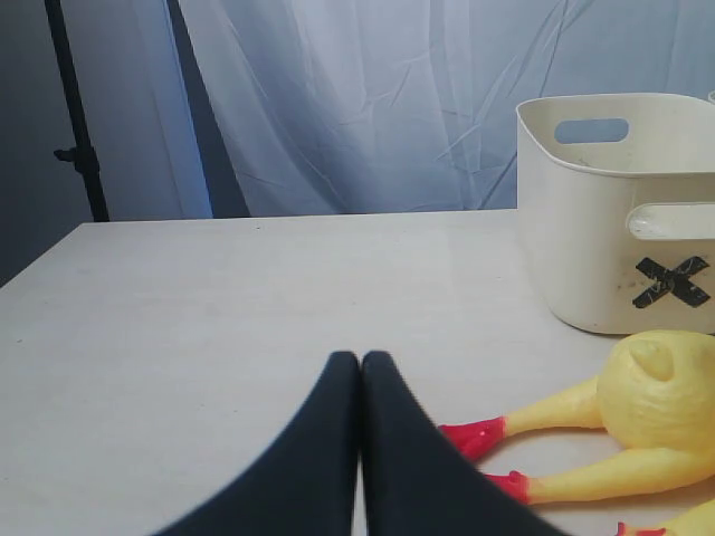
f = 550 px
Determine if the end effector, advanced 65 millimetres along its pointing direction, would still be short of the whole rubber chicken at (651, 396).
yes
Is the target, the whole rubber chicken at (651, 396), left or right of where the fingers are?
right
